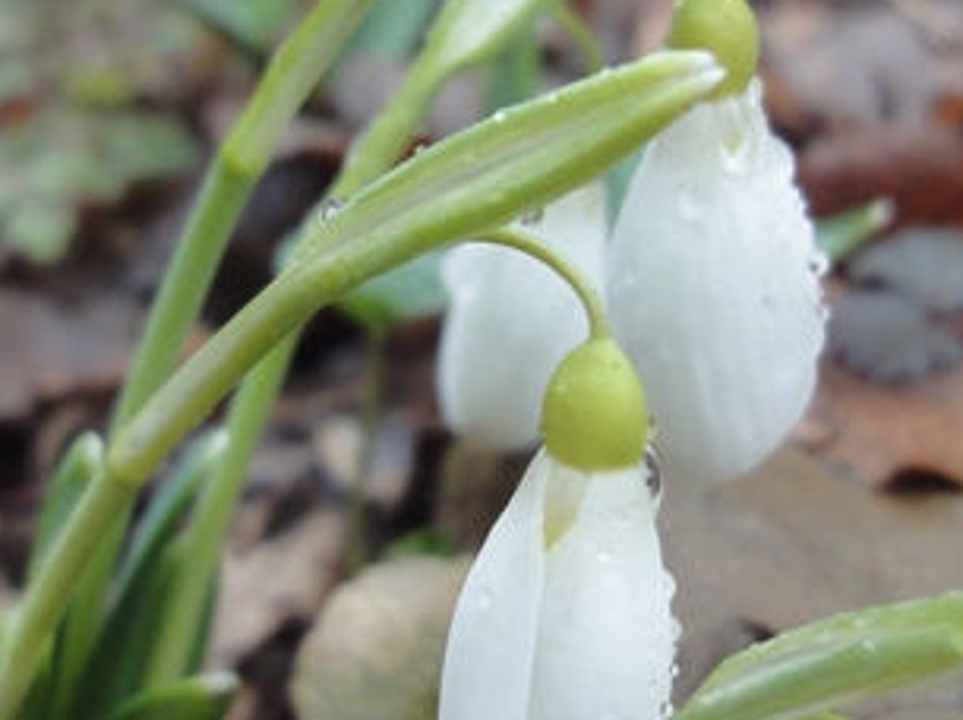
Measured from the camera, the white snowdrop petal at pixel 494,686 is 5.1 inches away.
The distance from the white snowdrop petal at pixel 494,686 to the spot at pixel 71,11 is 7.8 inches.
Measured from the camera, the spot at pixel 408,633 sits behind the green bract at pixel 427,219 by 2.5 inches.
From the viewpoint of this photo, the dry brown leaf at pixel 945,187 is 9.1 inches away.
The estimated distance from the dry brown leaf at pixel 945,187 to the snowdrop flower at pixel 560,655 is 4.4 inches.
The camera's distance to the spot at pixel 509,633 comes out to 5.1 inches.
